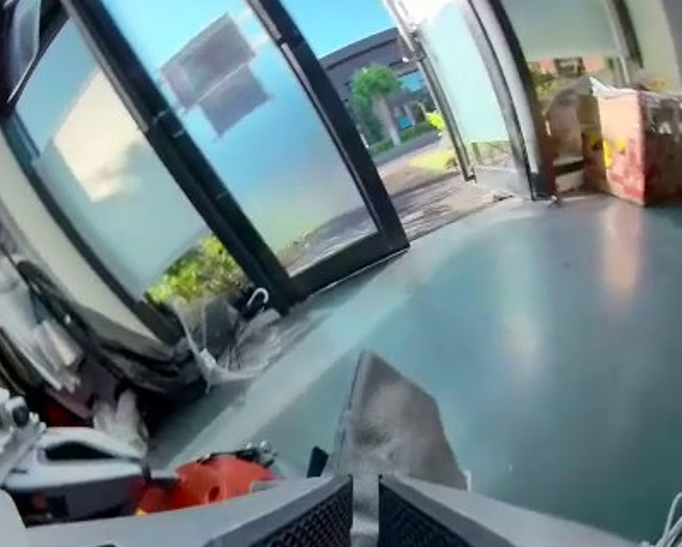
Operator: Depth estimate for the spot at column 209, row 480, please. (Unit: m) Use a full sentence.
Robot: The distance between the lens and the spot at column 209, row 480 is 0.16 metres.
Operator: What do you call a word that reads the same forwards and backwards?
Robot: A word that reads the same in both directions is called a palindrome.
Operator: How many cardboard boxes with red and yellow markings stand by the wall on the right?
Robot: One
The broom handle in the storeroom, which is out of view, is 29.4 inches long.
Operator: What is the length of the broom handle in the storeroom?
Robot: 29.4 inches
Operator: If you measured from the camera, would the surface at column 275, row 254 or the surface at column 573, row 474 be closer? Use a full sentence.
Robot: For the surface at column 275, row 254 versus the surface at column 573, row 474, closer to the camera is the surface at column 573, row 474.
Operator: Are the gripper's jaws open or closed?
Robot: Nearly closed
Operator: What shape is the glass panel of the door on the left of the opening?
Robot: Rectangular
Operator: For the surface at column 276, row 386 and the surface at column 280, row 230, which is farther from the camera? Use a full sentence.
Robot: In this photo, of the surface at column 276, row 386 and the surface at column 280, row 230, the more distant one is the surface at column 280, row 230.
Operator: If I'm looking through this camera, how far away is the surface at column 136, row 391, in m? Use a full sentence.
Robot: The picture puts the surface at column 136, row 391 at a depth of 1.20 metres.
